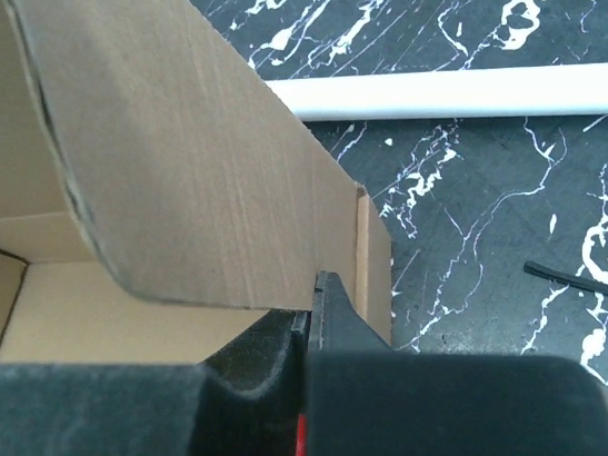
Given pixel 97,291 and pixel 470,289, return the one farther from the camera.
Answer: Pixel 97,291.
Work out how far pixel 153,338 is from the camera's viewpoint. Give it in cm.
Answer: 26.7 cm.
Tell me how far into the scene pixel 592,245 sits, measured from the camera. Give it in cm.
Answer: 22.6 cm.
